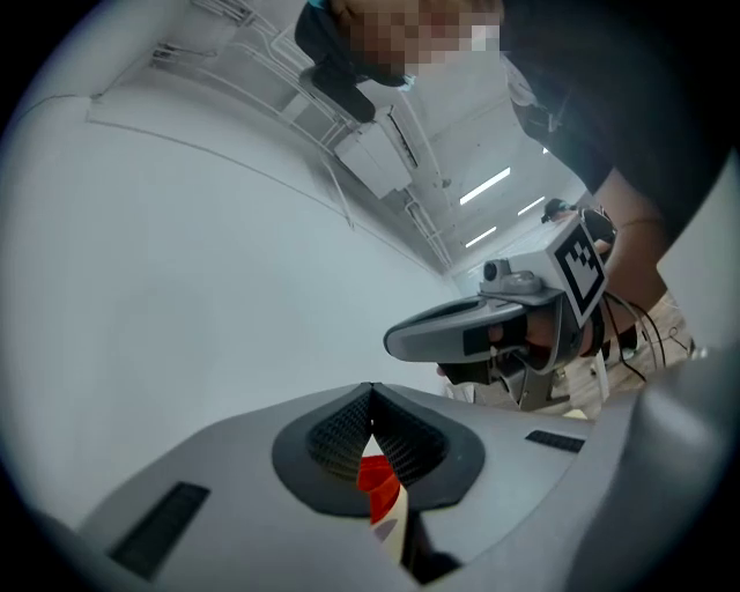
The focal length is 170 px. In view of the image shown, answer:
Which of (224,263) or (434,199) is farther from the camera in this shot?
(434,199)

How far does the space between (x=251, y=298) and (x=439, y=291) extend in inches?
130.62

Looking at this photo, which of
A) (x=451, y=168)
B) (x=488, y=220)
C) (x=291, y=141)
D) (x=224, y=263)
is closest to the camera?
(x=224, y=263)

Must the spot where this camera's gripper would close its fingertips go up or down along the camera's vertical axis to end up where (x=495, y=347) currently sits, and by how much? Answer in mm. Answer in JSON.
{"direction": "up", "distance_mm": 20}

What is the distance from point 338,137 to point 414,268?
1843 millimetres

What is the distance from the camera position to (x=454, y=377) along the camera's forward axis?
0.155 metres

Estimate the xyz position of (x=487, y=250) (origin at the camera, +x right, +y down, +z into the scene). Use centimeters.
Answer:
(461.5, -183.7, 581.7)

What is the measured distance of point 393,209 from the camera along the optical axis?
290.3 centimetres

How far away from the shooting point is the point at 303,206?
87.6 centimetres

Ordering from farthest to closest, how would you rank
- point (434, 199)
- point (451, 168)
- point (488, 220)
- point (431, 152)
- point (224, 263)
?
point (488, 220) → point (434, 199) → point (451, 168) → point (431, 152) → point (224, 263)

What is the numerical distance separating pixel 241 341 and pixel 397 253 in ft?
6.179

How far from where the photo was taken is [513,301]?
0.101 m

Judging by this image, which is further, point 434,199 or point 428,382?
point 434,199

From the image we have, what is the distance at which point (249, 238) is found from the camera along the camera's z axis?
1.660 ft

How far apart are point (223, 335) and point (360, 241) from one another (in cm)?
111.8

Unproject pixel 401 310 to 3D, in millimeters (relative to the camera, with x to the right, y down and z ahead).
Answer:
(257, 92, 1275)

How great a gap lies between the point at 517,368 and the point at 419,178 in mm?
3238

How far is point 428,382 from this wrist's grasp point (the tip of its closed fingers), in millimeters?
1123

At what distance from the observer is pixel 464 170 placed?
8.202ft

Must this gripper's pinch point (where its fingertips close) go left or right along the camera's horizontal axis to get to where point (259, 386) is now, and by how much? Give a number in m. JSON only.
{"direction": "left", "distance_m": 0.261}

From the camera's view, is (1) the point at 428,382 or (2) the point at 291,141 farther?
(2) the point at 291,141

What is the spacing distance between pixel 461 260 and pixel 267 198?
21.682 ft

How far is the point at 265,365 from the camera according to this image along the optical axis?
0.386 metres

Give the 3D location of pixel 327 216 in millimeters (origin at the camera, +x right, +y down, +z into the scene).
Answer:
(-251, -522, 1046)

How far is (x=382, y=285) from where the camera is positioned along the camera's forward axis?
3.965 ft

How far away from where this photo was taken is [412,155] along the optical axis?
164.0cm

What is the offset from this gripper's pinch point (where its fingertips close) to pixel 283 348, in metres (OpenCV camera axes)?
(-0.240, 0.088, 0.341)
